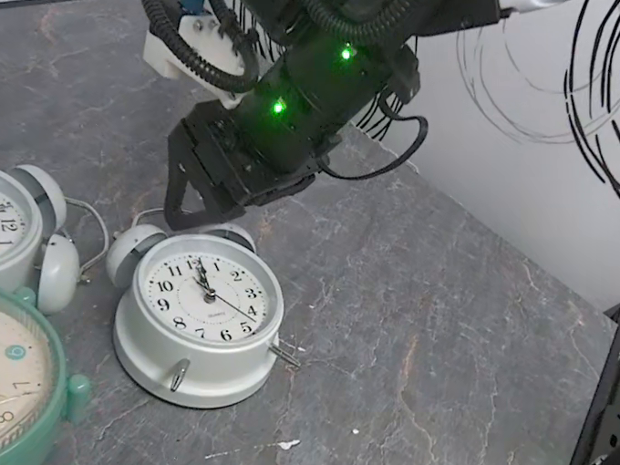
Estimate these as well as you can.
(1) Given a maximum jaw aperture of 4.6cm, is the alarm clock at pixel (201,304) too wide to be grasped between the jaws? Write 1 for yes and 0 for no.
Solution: 1
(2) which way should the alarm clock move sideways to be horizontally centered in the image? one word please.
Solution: right
